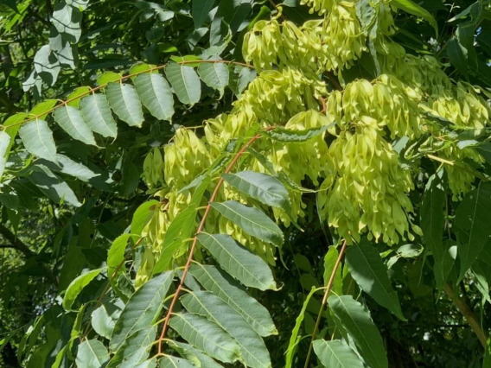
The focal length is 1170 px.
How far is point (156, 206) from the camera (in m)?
1.30
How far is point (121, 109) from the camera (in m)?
1.43
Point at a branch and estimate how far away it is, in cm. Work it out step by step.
Pixel: (195, 238)
Endpoints: (157, 354), (271, 126)
Size in pixels = sqrt((271 - 157)^2 + (354 - 126)^2) = 255 px
True size ≈ 24.6 cm
Depth = focal length * true size / size in pixels = 1170 * 24.6 / 255 = 112.9 cm
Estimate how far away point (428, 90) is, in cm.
137.4
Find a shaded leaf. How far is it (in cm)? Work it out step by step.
Pixel: (181, 228)
Endpoints: (154, 273), (208, 176)
Size in pixels = sqrt((208 - 154)^2 + (273 - 176)^2) = 111 px
True size ≈ 11.2 cm
Depth = focal length * true size / size in pixels = 1170 * 11.2 / 111 = 118.1 cm
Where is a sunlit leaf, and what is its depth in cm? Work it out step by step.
Pixel: (234, 297)
Endpoints: (192, 264), (277, 333)
Size in pixels = sqrt((277 - 192)^2 + (333 - 264)^2) = 109 px
True size ≈ 10.7 cm
Depth = focal length * true size / size in pixels = 1170 * 10.7 / 109 = 114.9 cm
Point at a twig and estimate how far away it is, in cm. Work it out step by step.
Pixel: (119, 80)
Endpoints: (2, 125), (251, 65)
Size in pixels = sqrt((251 - 2)^2 + (125 - 65)^2) = 256 px
True size ≈ 31.4 cm
Depth = focal length * true size / size in pixels = 1170 * 31.4 / 256 = 143.5 cm
